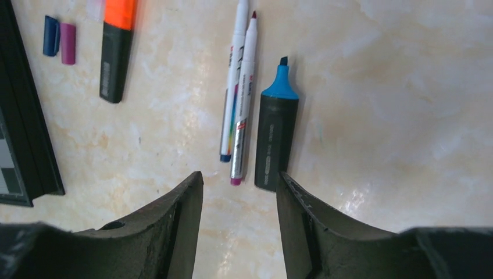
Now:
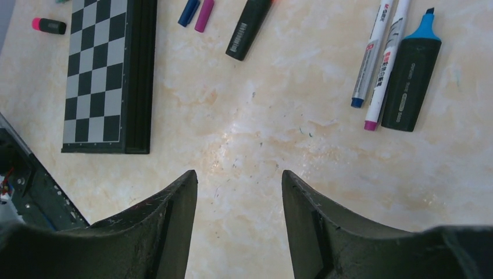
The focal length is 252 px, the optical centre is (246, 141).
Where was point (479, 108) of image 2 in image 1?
[340, 167]
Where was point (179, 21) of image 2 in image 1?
[44, 52]
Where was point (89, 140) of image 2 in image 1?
out of view
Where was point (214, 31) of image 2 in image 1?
[86, 63]
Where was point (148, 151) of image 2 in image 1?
[63, 192]
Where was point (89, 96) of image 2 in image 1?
out of view
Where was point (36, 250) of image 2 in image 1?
on the gripper
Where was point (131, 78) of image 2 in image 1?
[12, 127]
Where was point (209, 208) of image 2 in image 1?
hidden
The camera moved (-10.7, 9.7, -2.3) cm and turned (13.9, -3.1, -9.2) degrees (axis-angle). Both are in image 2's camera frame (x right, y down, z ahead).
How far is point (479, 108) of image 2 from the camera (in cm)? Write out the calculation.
Match in image 1: (340, 167)
Lens distortion: small
With the camera's turn undone = (340, 167) rotated by (-13.9, 3.1, 9.2) degrees = (352, 250)
Parallax in y = 250 - 108 = 142 px
Pixels from centre = 250 - 141 = 109 px
Depth = (focal length × move down - pixels from centre × move ahead) / parallax = (252 × 9.7 - 109 × (-2.3)) / 142 = (2444.4 - (-250.7)) / 142 = 2695.1 / 142 = 19.0 cm
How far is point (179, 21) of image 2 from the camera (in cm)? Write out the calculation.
Match in image 1: (44, 52)
Lens distortion: small
With the camera's turn undone = (44, 52) rotated by (-13.9, 3.1, 9.2) degrees = (88, 92)
Parallax in x = 88 - 179 = -91 px
Pixels from centre = 88 - 246 = -158 px
Depth = (focal length × move right - pixels from centre × move ahead) / parallax = (252 × (-10.7) - (-158) × (-2.3)) / (-91) = (-2696.4 - 363.4) / (-91) = -3059.8 / (-91) = 33.6 cm
